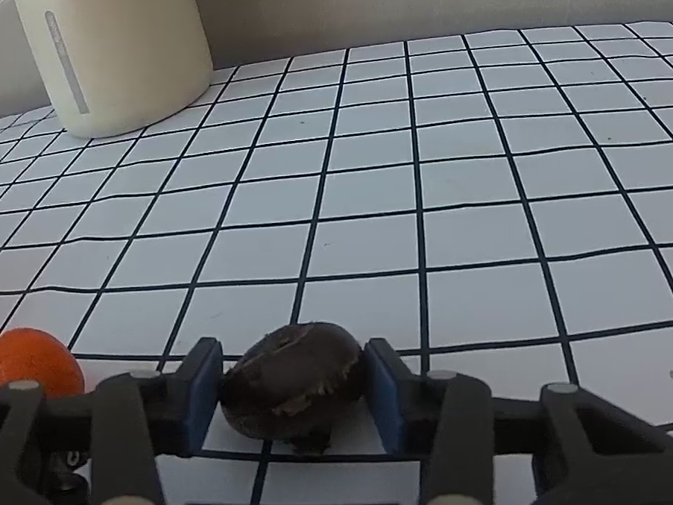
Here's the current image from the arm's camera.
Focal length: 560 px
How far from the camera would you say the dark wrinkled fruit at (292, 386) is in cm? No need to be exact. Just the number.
13
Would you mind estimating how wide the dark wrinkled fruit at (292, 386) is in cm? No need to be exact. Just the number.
3
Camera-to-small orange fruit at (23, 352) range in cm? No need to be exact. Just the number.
16
